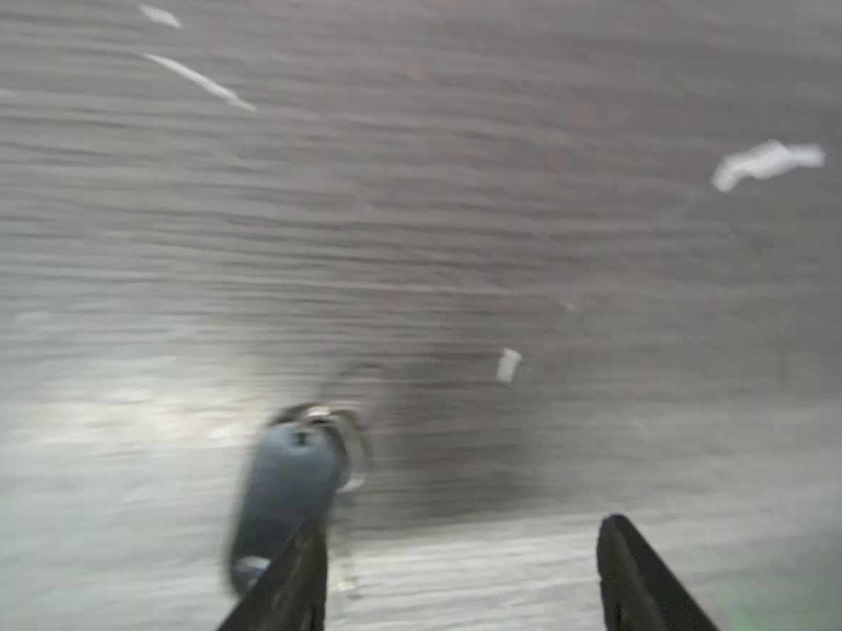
Operator: In image terms, is the black fob @ (287,485) left of the end effector?
Robot: Yes
Operator: Approach-axis distance from fingertips to the black fob @ (287,485), please. (Unit: cm)
Robot: 2.3 centimetres
